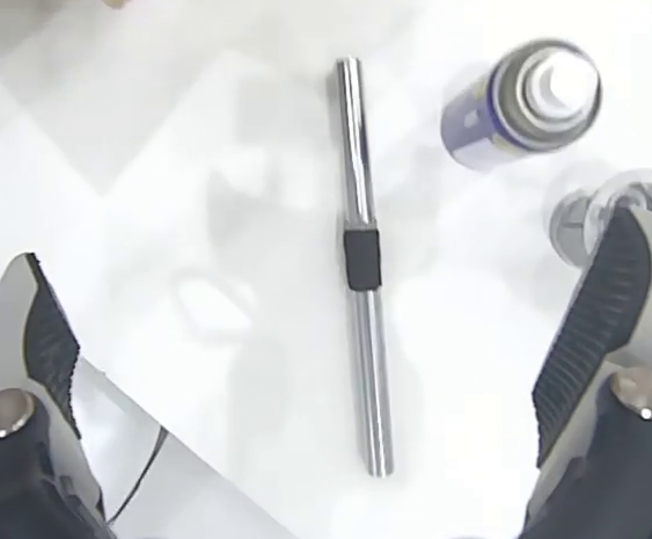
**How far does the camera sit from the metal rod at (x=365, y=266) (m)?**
It's roughly 0.30 meters from the lens.

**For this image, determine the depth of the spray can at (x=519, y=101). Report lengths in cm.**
Somewhere near 21 centimeters.

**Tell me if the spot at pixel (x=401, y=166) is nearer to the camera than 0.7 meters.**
Yes

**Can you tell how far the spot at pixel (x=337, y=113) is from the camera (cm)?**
Roughly 30 centimeters from the viewpoint.

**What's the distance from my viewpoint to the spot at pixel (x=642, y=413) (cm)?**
Around 8 centimeters.

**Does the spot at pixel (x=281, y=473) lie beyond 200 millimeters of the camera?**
Yes

